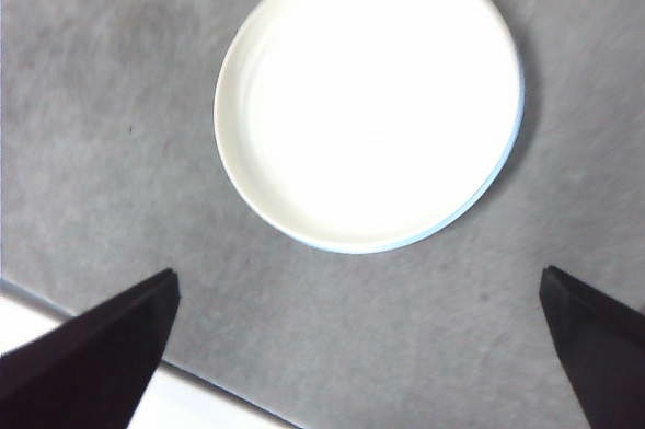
> How far forward is the white plate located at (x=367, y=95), measured from the fingertips along where the gripper points (mm)?
238mm or so.
> Estimate the left/right move needed to align the gripper with the white plate. Report lengths in mm.
5mm right or so.
